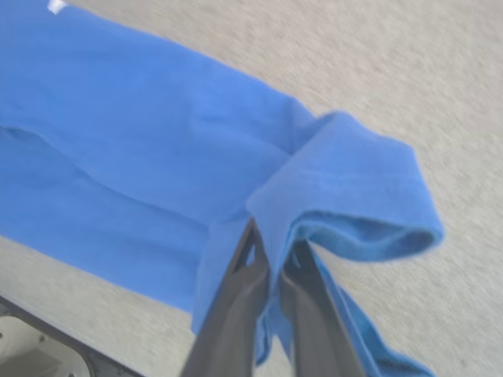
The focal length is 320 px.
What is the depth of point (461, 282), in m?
0.17
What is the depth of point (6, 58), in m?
0.19
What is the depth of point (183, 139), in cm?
18.1
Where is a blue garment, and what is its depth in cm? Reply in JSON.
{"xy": [134, 148], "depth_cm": 18.6}
